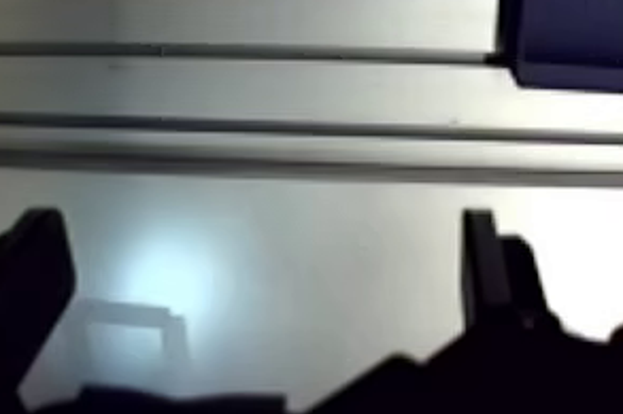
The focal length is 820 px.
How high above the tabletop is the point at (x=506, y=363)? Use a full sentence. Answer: Relative to the tabletop, the height of the point at (x=506, y=363) is 15.6 inches.
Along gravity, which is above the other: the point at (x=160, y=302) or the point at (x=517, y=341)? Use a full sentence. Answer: The one that's higher is the point at (x=517, y=341).
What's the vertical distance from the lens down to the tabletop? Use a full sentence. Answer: The lens's height over the tabletop is 19.2 inches.
